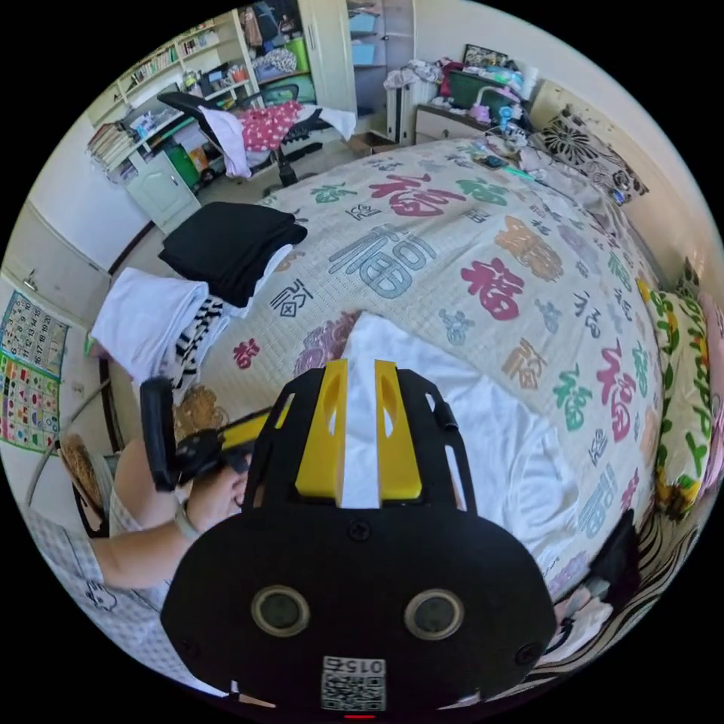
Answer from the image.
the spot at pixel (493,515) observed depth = 20.6 centimeters
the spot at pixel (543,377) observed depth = 24.6 centimeters
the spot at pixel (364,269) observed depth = 30.4 centimeters
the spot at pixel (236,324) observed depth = 29.9 centimeters
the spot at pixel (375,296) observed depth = 29.2 centimeters
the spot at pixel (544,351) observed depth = 25.6 centimeters
